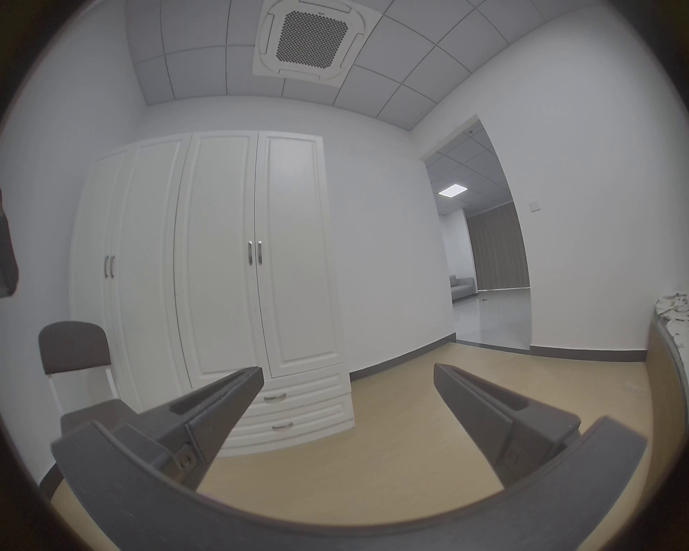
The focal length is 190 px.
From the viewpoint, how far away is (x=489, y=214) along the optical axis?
488.3 cm

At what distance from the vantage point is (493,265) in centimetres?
467.5

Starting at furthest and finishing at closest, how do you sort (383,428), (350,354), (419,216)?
(419,216), (350,354), (383,428)

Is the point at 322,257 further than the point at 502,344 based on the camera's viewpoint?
No

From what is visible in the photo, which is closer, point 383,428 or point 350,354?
point 383,428

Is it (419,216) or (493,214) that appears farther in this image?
(493,214)

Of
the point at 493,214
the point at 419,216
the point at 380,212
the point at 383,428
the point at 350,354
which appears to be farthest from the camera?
the point at 493,214

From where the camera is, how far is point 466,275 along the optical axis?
203.68 inches

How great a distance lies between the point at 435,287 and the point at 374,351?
1.041m

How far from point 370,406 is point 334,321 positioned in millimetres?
729

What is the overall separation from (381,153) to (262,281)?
6.546 feet

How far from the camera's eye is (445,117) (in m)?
1.673

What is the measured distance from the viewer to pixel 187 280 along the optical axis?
2.256 feet

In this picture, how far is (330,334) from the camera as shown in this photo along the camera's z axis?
0.931 meters

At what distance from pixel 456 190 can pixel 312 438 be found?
545.9 cm

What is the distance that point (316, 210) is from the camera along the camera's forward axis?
96.3cm

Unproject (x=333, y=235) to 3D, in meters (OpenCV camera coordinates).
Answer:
(-0.092, -0.339, 1.551)

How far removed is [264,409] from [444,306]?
2092 mm

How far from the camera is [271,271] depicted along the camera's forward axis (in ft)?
2.785

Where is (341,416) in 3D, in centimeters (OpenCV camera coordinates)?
(-1.6, 79.5, 90.0)

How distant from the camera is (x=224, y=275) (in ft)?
2.495

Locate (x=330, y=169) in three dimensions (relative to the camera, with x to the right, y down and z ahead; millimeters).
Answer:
(-132, -1008, 1621)

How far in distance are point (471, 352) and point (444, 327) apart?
0.464 metres
